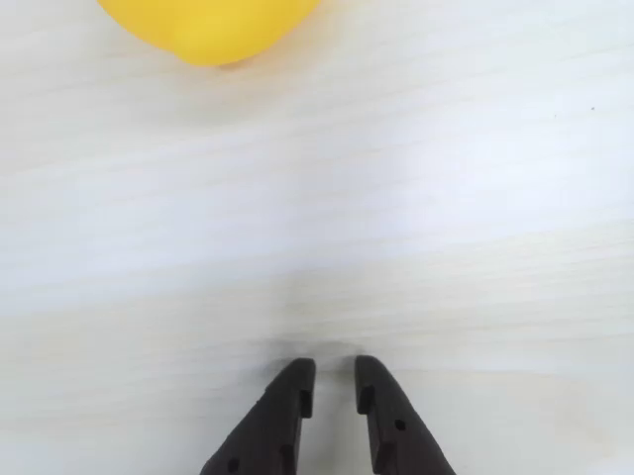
Q1. I want to know how far the surface at (217, 293) is from the camera. (in centimetres) Just the number.
A1. 12.0

Q2. distance from camera to the surface at (501, 422) in centimetres? Just the number.
A2. 10.8

Q3. the camera and the surface at (55, 158) more than 18 centimeters apart? Return a boolean.
A3. False

